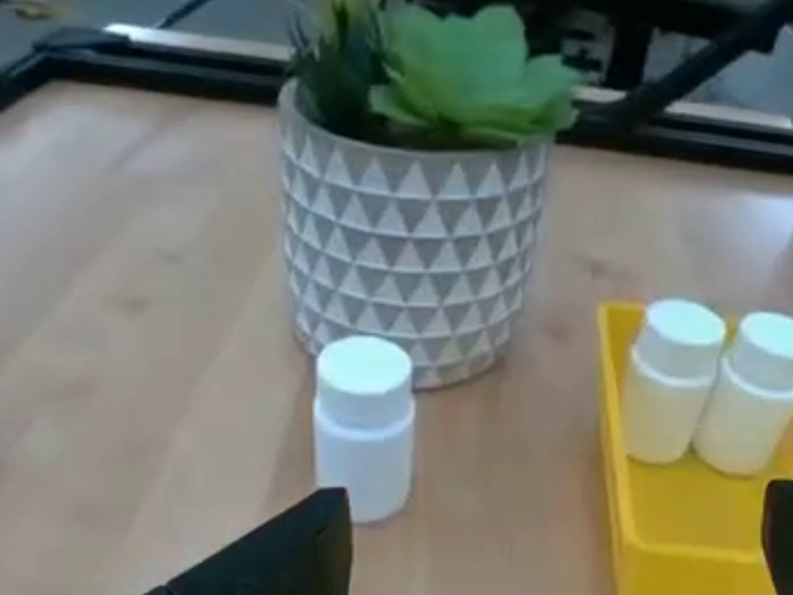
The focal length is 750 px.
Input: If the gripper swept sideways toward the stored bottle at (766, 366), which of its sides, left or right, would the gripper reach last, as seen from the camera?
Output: Right
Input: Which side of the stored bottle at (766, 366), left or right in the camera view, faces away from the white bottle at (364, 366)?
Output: Right
